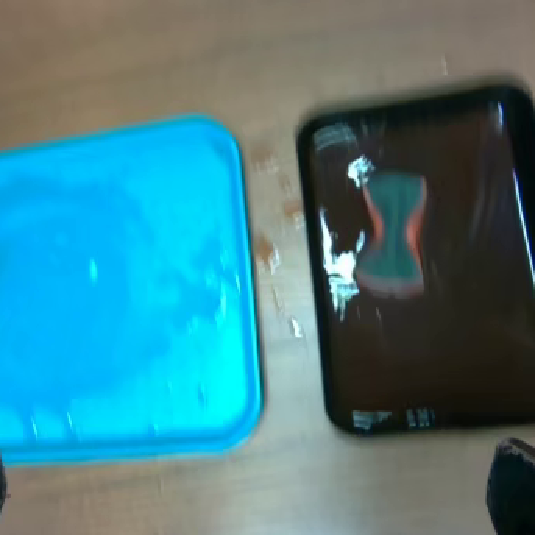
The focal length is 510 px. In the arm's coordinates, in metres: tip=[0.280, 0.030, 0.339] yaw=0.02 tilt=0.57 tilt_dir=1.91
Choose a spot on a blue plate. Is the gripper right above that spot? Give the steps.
Blue plate: at (63, 340)
Where the gripper would land: (324, 364)
Offset right in the picture ≈ -0.248 m
Offset up in the picture ≈ 0.017 m
Picture right, in the arm's axes = (cos(yaw), sin(yaw)) = (cos(0.02), sin(0.02)) = (1.000, 0.020)
Picture up, in the arm's axes = (-sin(yaw), cos(yaw)) = (-0.020, 1.000)
Move = offset right × picture right + offset up × picture up = -0.248 × (1.000, 0.020) + 0.017 × (-0.020, 1.000) = (-0.248, 0.012) m
New position = tip + move = (0.280, 0.030) + (-0.248, 0.012) = (0.032, 0.042) m
Distance to move = √((-0.248)² + 0.012²) = 0.248 m
Lined up (within 0.02 m)? 0.248 ≥ 0.02, so no
